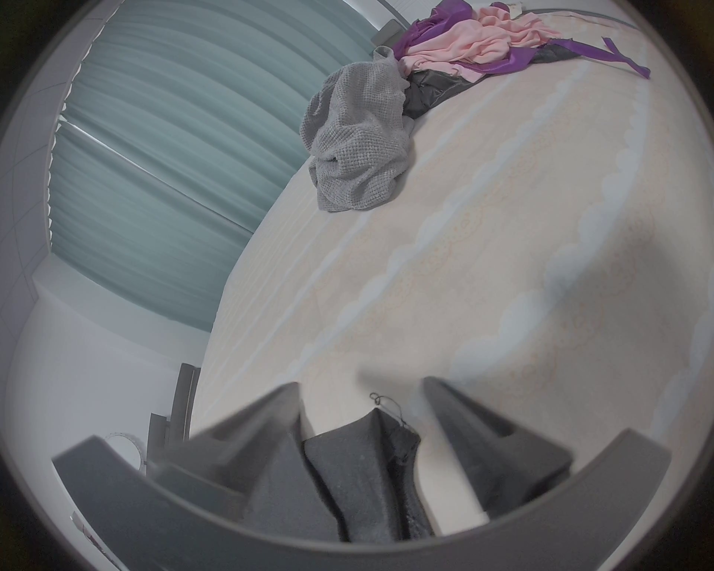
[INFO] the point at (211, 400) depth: 39.1 cm.
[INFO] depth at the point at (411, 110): 19.6 cm.
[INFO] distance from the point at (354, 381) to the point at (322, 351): 4.5 cm.
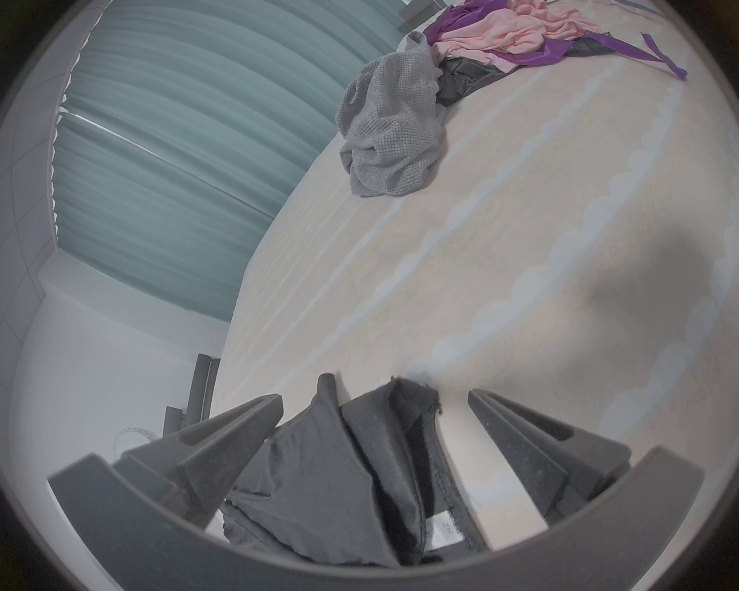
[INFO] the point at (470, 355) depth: 10.3 cm.
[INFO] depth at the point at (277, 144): 106.7 cm.
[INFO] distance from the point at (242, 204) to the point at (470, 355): 172.0 cm.
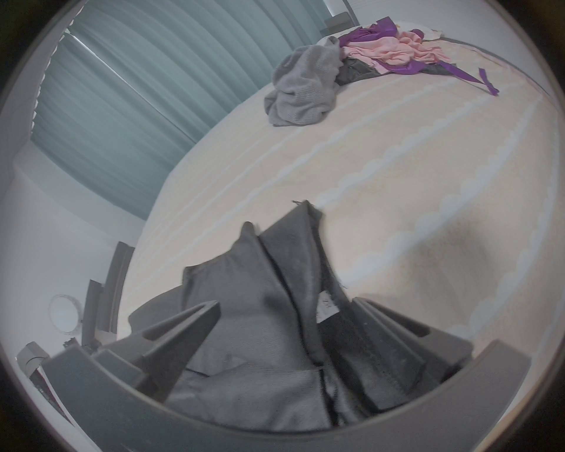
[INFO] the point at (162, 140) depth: 116.1 cm.
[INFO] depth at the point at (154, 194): 165.5 cm.
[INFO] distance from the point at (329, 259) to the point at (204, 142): 100.0 cm.
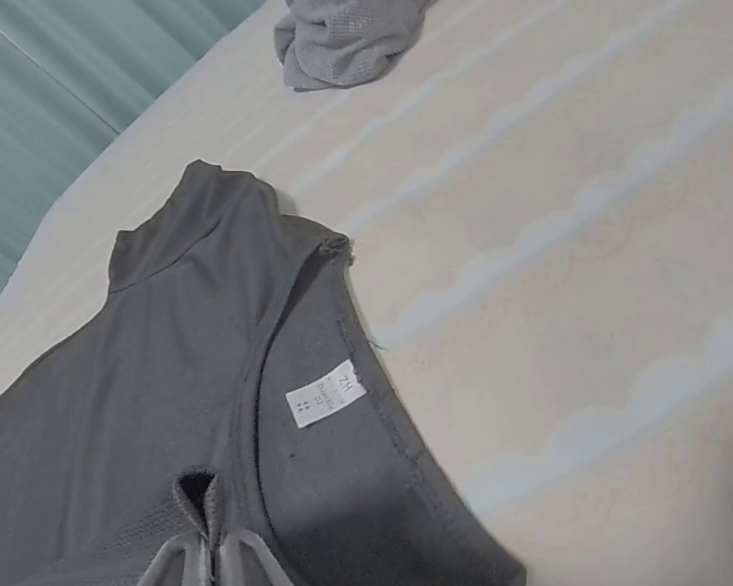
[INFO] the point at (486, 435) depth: 14.0 cm.
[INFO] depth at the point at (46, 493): 22.2 cm.
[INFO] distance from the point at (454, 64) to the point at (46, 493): 41.9 cm.
